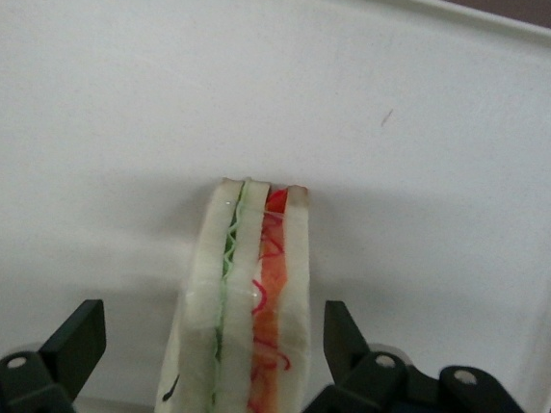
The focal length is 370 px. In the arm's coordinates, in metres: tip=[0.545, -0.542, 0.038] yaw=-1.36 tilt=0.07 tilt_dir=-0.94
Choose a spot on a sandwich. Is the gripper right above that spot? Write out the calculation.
Sandwich: pixel (247, 289)
Spot straight below the gripper: (217, 306)
Offset right in the picture ~ 0.010 m
Offset up in the picture ~ 0.024 m
Picture right, in the arm's axes = (cos(yaw), sin(yaw)) = (cos(-1.36), sin(-1.36)) = (0.209, -0.978)
Picture up, in the arm's axes = (-sin(yaw), cos(yaw)) = (0.978, 0.209)
Move = offset right * picture right + offset up * picture up = 0.010 * (0.209, -0.978) + 0.024 * (0.978, 0.209) = (0.026, -0.005) m
New position = tip + move = (0.545, -0.542) + (0.026, -0.005) = (0.571, -0.547) m
Distance to move = sqrt(0.026**2 + (-0.005)**2) = 0.026 m
Lined up (within 0.02 m)? 0.026 >= 0.02, so no
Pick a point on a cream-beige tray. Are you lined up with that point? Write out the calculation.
Cream-beige tray: pixel (127, 96)
Spot straight below the gripper: (217, 306)
Offset right in the picture ~ -0.042 m
Offset up in the picture ~ 0.094 m
Picture right, in the arm's axes = (cos(yaw), sin(yaw)) = (cos(-1.36), sin(-1.36)) = (0.209, -0.978)
Picture up, in the arm's axes = (-sin(yaw), cos(yaw)) = (0.978, 0.209)
Move = offset right * picture right + offset up * picture up = -0.042 * (0.209, -0.978) + 0.094 * (0.978, 0.209) = (0.083, 0.061) m
New position = tip + move = (0.545, -0.542) + (0.083, 0.061) = (0.628, -0.481) m
Distance to move = sqrt(0.083**2 + 0.061**2) = 0.103 m
Lined up (within 0.02 m)? 0.103 >= 0.02, so no
